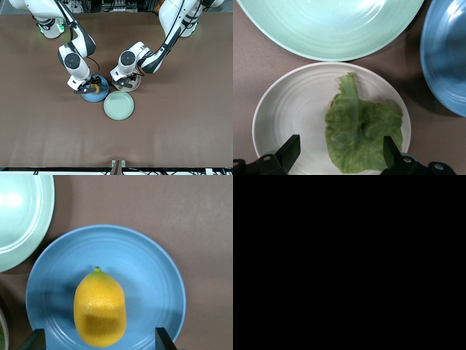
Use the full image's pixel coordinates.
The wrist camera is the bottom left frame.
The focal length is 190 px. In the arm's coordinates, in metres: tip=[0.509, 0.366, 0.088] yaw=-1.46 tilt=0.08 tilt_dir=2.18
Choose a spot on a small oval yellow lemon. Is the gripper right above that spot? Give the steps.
Small oval yellow lemon: pixel (100, 307)
Going straight down, the gripper lands at: (104, 316)
Offset right in the image ≈ -0.004 m
Offset up in the image ≈ 0.009 m
Image right, in the arm's axes = (cos(yaw), sin(yaw)) = (cos(-1.46), sin(-1.46)) = (0.111, -0.994)
Image up, in the arm's axes = (-sin(yaw), cos(yaw)) = (0.994, 0.111)
Move = offset right · image right + offset up · image up = -0.004 · (0.111, -0.994) + 0.009 · (0.994, 0.111) = (0.009, 0.005) m
New position = tip + move = (0.509, 0.366) + (0.009, 0.005) = (0.518, 0.371) m
Distance to move = √(0.009² + 0.005²) = 0.010 m
Lined up (within 0.02 m)? 0.010 < 0.02, so yes
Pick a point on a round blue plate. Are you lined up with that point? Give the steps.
Round blue plate: pixel (150, 271)
Going straight down, the gripper lands at: (104, 316)
Offset right in the image ≈ 0.054 m
Offset up in the image ≈ 0.035 m
Image right, in the arm's axes = (cos(yaw), sin(yaw)) = (cos(-1.46), sin(-1.46)) = (0.111, -0.994)
Image up, in the arm's axes = (-sin(yaw), cos(yaw)) = (0.994, 0.111)
Move = offset right · image right + offset up · image up = 0.054 · (0.111, -0.994) + 0.035 · (0.994, 0.111) = (0.041, -0.050) m
New position = tip + move = (0.509, 0.366) + (0.041, -0.050) = (0.550, 0.316) m
Distance to move = √(0.041² + (-0.050)²) = 0.065 m
Lined up (within 0.02 m)? 0.065 ≥ 0.02, so no
